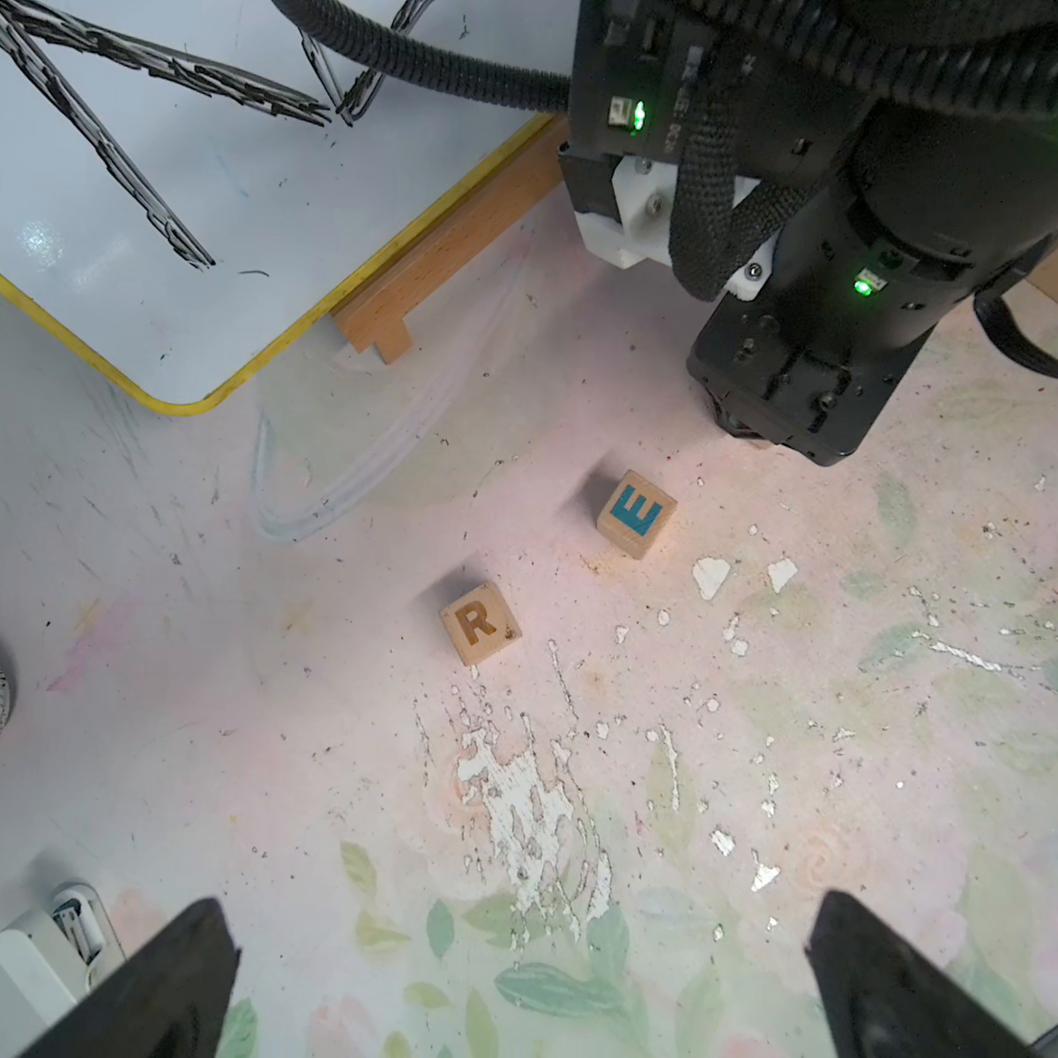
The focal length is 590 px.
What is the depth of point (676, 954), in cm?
29.6
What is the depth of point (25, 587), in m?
0.365
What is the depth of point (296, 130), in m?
0.244
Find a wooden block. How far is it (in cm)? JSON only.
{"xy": [477, 619], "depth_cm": 29.4}
